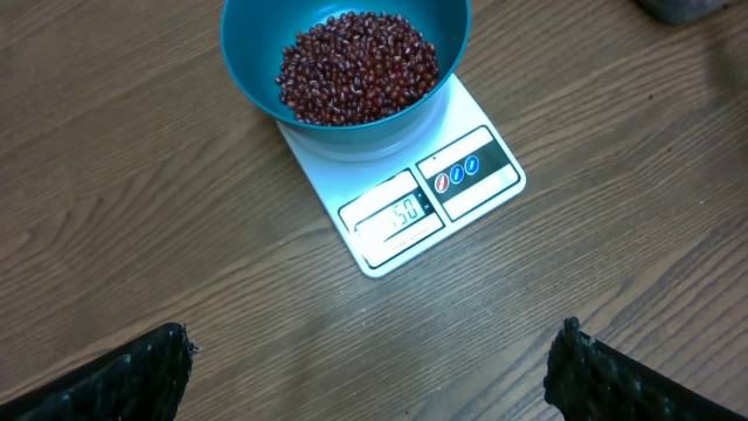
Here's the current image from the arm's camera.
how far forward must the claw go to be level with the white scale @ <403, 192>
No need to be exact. Around 21 cm to go.
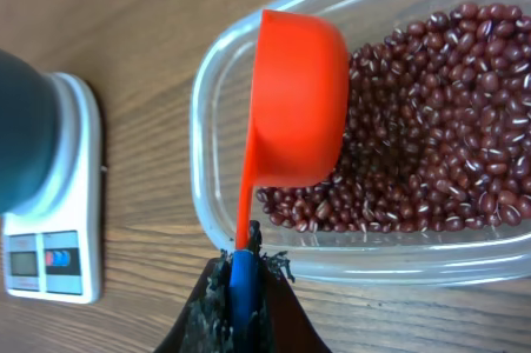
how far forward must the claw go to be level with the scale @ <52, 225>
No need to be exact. Around 22 cm to go.
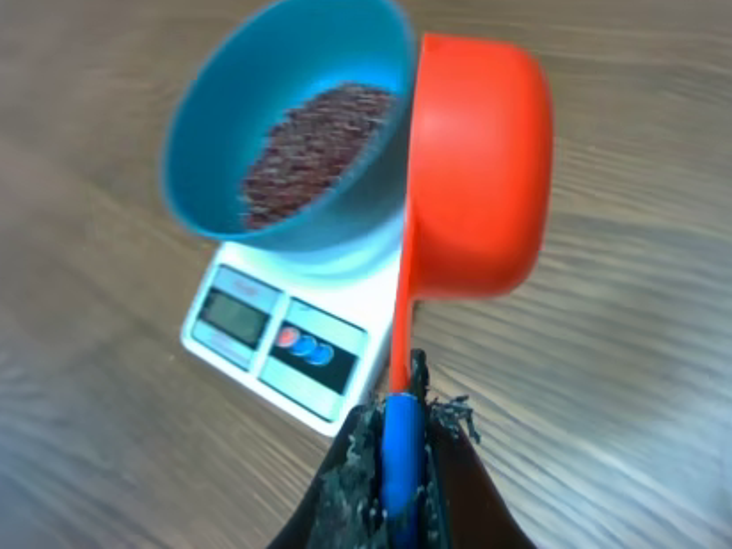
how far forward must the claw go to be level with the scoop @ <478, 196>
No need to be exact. Around 3 cm to go.
